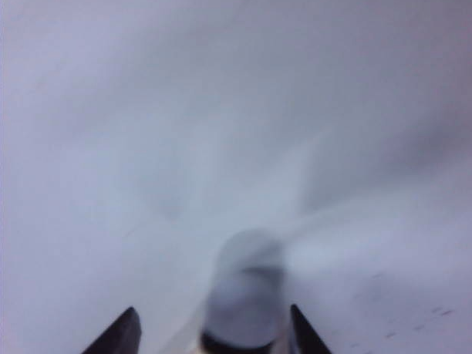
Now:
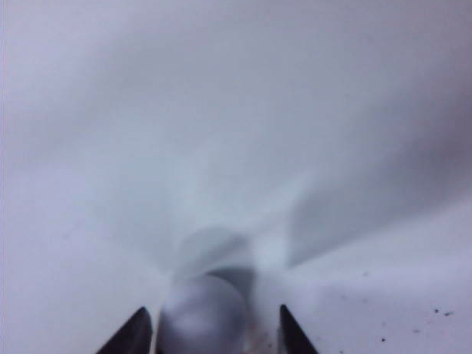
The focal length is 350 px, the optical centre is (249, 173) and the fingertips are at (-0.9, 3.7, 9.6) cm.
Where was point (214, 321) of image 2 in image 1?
[247, 313]
